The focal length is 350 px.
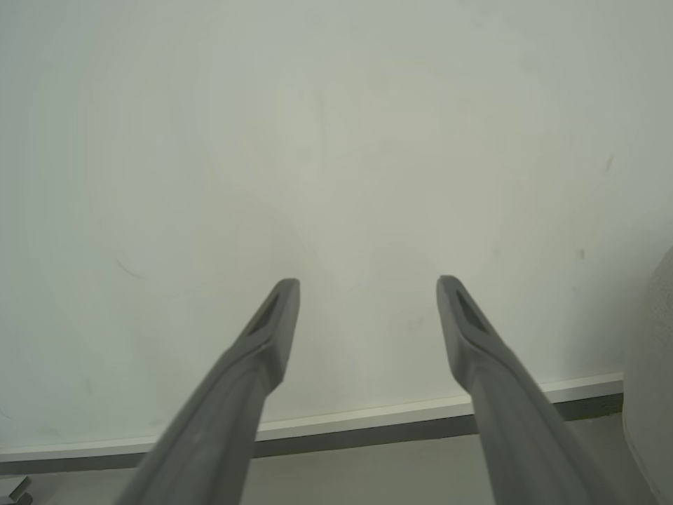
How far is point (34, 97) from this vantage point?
0.387 m

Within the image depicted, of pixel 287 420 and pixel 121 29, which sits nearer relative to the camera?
pixel 121 29

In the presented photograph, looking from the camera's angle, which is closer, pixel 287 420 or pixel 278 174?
pixel 278 174

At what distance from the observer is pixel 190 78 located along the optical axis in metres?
0.345

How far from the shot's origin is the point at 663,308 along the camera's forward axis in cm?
22.1

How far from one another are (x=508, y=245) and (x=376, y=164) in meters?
0.162

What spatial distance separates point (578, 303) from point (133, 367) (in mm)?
601

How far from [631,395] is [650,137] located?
23.2 centimetres

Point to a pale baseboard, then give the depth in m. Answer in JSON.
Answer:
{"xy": [352, 421], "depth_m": 0.497}

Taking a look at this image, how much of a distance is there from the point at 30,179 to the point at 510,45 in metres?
0.532

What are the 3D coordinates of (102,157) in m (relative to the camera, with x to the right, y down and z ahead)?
(-0.252, -0.103, 0.400)

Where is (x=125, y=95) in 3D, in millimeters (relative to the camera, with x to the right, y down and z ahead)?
(-210, -157, 365)

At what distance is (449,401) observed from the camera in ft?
1.483

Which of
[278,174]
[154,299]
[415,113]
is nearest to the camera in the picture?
[415,113]

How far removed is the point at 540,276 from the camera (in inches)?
13.78

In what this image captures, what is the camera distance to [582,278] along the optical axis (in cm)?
34.0

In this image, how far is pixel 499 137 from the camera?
303mm

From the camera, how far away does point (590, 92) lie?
0.890 ft

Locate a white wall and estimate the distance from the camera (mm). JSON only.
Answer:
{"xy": [282, 139], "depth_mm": 350}
